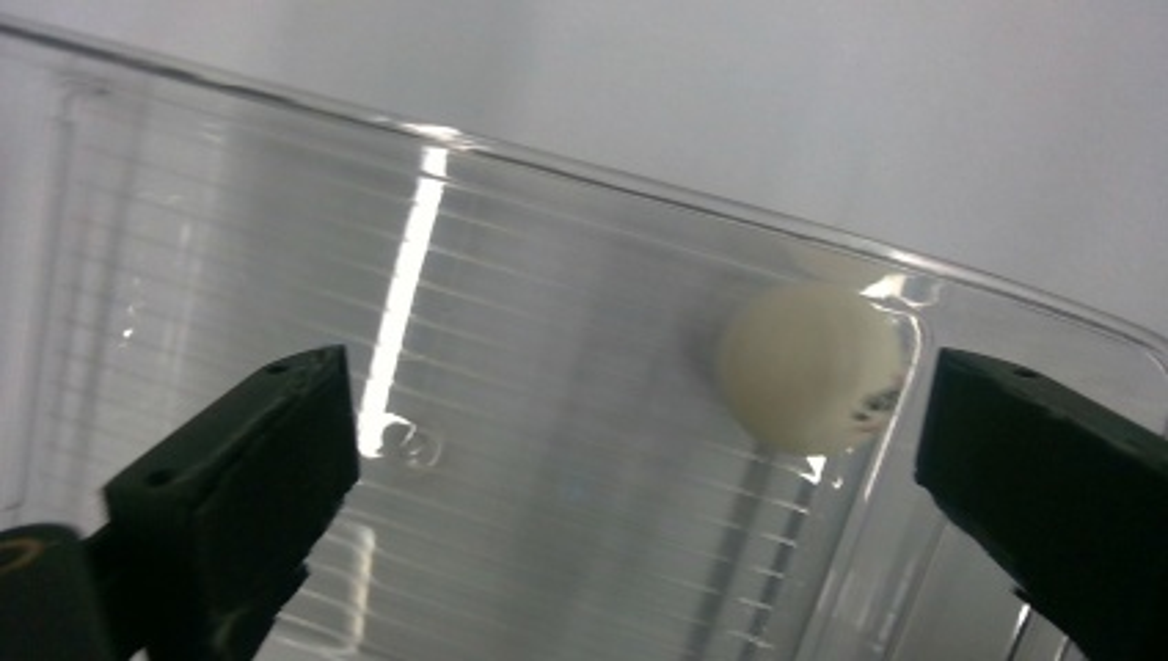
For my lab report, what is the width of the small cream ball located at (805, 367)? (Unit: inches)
That'd be about 2 in.

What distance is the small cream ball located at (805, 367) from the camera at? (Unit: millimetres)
149 mm from the camera.

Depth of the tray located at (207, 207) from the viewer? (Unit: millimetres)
I'd estimate 170 mm.

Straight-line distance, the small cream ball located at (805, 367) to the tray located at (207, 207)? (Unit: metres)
It comes to 0.17 m.

